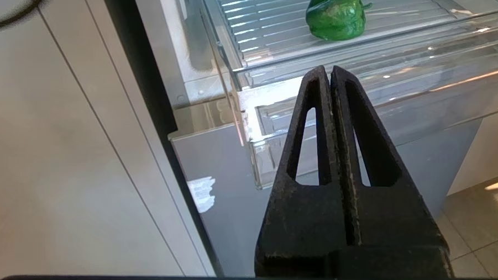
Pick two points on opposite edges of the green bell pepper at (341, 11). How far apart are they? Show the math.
Actual size ≈ 8.3 cm
Opposite edges: (308, 26), (362, 3)
Size in pixels = √((362 - 308)² + (26 - 3)²) = 59 px
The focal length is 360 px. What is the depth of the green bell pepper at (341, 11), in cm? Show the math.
Depth = focal length · actual size / size in pixels = 360 · 8.3 / 59 = 50.6 cm
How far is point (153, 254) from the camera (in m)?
0.800
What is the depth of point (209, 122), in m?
0.516
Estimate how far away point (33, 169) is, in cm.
55.0
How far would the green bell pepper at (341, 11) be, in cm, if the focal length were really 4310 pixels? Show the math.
Depth = focal length · actual size / size in pixels = 4310 · 8.3 / 59 = 606.3 cm
